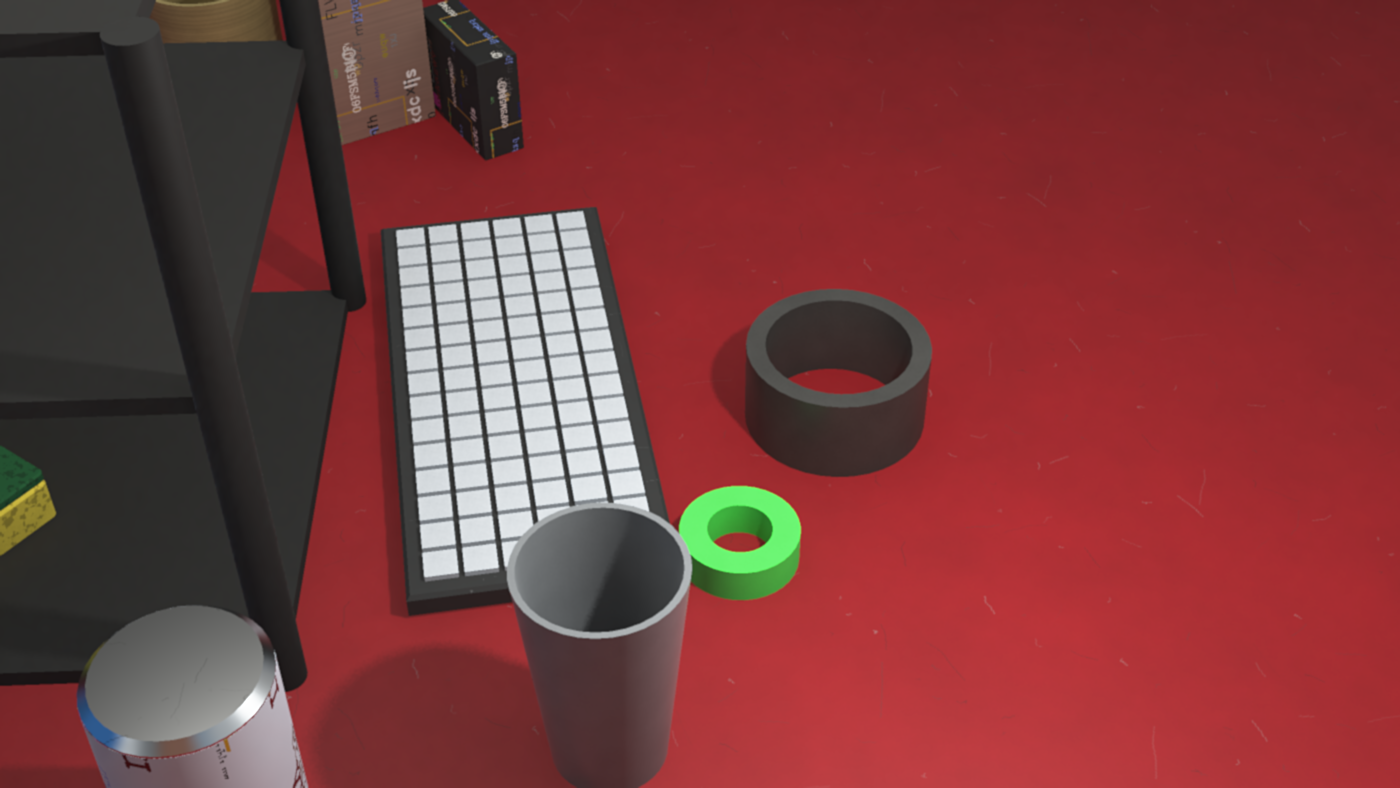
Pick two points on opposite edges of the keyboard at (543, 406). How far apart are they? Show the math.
Real span ≈ 12.9 cm
Endpoints: (394, 422), (640, 396)
Span in pixels = √((640 − 394)² + (422 − 396)²) = 247 px
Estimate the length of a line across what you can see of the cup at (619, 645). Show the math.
Real span ≈ 6.3 cm
Endpoints: (523, 645), (681, 645)
Span in pixels = 681 − 523 = 158 px
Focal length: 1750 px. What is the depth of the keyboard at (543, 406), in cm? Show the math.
Depth = focal length × real span ÷ span in pixels = 1750 × 12.9 ÷ 247 = 91.4 cm
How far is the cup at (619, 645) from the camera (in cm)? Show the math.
Depth = focal length × real span ÷ span in pixels = 1750 × 6.3 ÷ 158 = 69.8 cm
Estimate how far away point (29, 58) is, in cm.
88.4
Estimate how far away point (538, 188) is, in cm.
109.6
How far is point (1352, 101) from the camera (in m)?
1.172
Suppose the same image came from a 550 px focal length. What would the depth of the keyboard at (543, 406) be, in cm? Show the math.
Depth = focal length × real span ÷ span in pixels = 550 × 12.9 ÷ 247 = 28.7 cm
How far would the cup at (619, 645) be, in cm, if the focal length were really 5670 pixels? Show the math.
Depth = focal length × real span ÷ span in pixels = 5670 × 6.3 ÷ 158 = 226.1 cm
